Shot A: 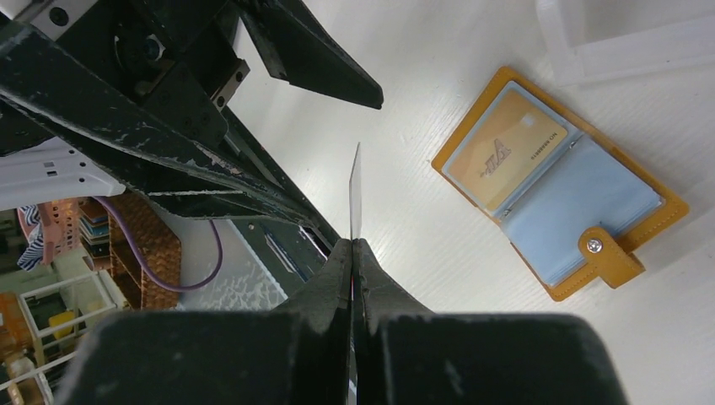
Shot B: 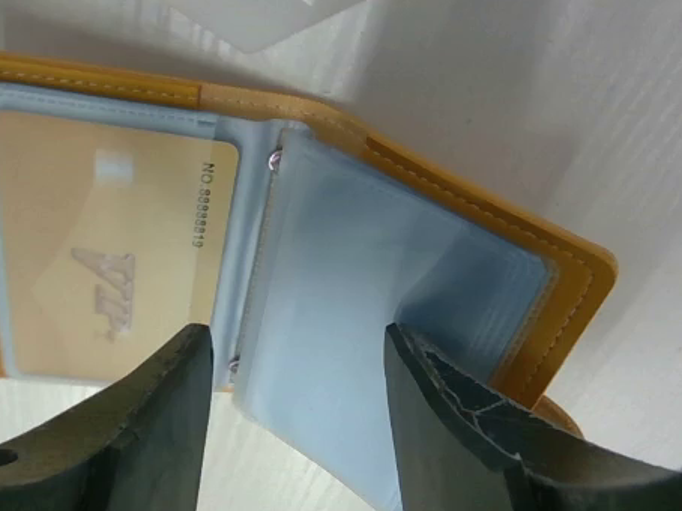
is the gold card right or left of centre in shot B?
left
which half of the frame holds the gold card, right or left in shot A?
right
